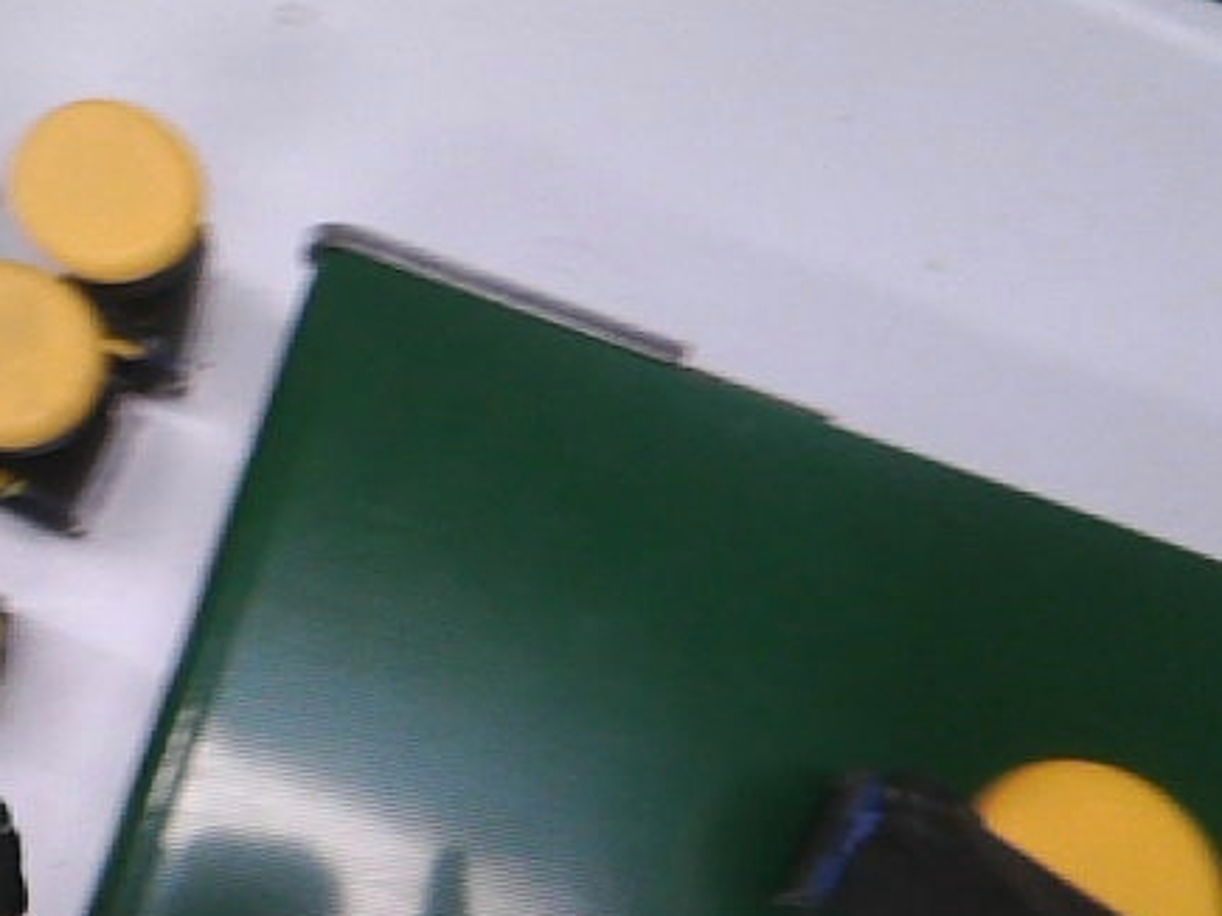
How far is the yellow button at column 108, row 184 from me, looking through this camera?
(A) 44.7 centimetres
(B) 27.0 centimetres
B
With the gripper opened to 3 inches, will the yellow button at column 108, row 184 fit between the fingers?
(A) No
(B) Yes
B
